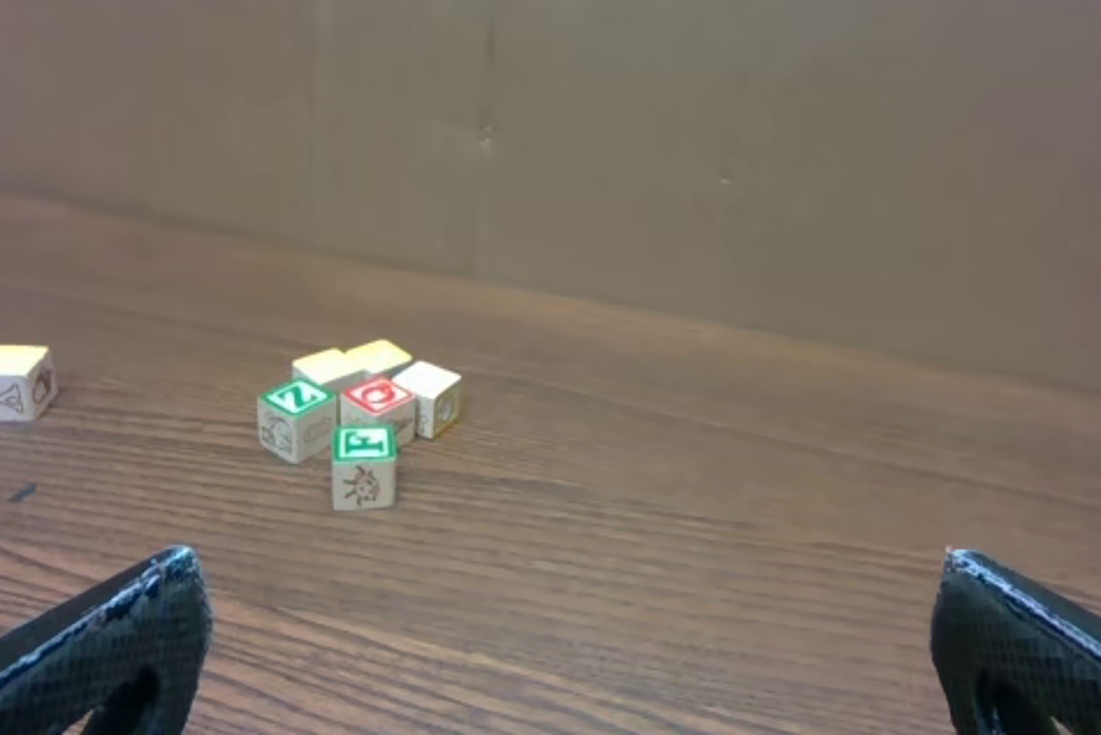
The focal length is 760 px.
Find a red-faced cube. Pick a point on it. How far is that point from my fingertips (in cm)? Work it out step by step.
Where the fingertips would meet: at (564, 590), depth ~ 9.5 cm
Red-faced cube: at (378, 402), depth ~ 40.8 cm
Forward = object depth - fingertip depth = 40.8 - 9.5 = 31.3 cm
Right of the fingertips ~ -10.1 cm
Down from the fingertips ~ 1.3 cm
Distance = sqrt(forward**2 + right**2 + down**2) = sqrt(31.3**2 + (-10.1)**2 + 1.3**2) = 32.9 cm
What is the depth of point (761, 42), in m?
0.546
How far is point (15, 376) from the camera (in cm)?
39.1
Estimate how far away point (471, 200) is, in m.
0.632
